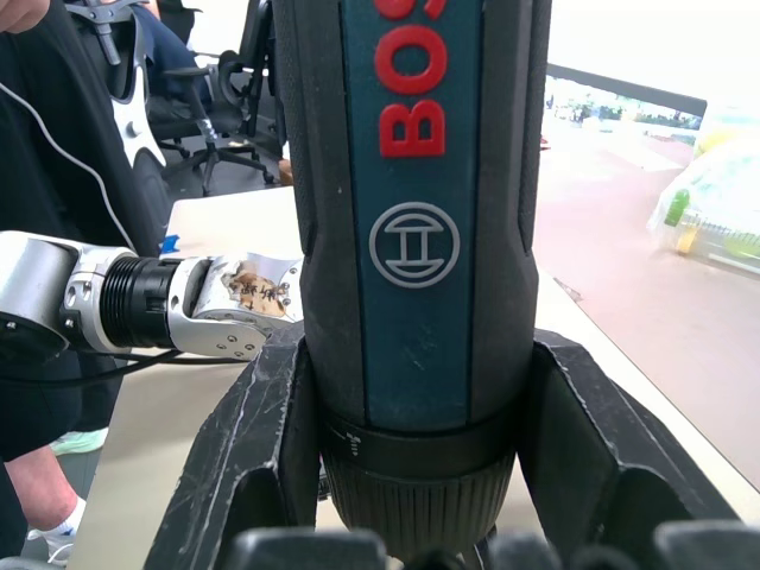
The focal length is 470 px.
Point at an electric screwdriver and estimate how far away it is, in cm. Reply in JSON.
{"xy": [412, 97], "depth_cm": 5.7}
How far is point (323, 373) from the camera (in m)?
0.072
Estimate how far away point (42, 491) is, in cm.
81.1
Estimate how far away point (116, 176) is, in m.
0.830
